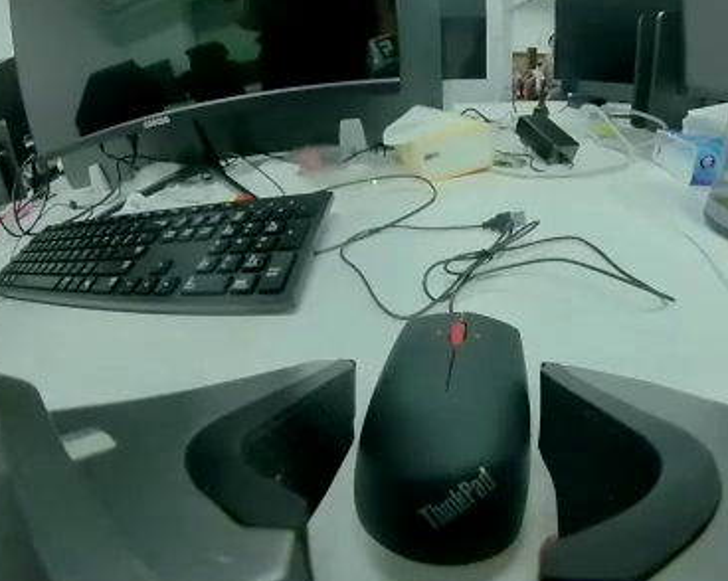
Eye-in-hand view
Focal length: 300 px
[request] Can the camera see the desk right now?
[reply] Yes.
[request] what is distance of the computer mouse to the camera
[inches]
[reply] 3.5
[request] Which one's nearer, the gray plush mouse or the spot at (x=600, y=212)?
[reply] Not found.
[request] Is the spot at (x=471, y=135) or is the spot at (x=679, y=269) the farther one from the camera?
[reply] spot at (x=471, y=135)
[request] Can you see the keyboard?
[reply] Yes.
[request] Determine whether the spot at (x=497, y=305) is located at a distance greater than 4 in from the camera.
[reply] Yes.
